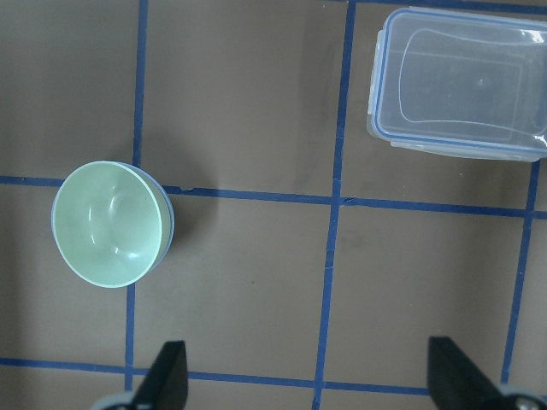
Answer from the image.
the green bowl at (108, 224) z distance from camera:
48.5 cm
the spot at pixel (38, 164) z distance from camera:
48.9 cm
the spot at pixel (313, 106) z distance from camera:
47.4 cm
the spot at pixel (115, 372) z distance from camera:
51.6 cm
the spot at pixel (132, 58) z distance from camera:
47.1 cm
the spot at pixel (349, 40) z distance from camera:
46.5 cm
